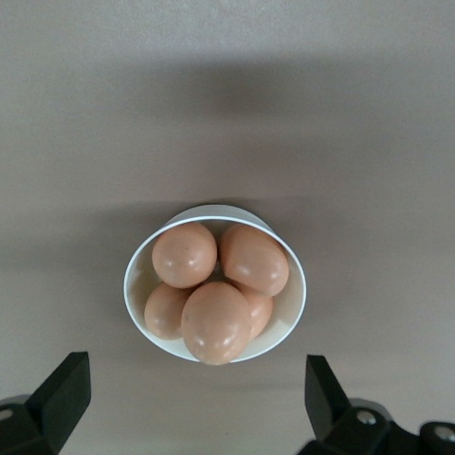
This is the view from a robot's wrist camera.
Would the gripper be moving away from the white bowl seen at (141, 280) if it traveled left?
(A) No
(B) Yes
(A)
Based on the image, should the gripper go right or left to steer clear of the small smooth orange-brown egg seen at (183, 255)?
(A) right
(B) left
(A)
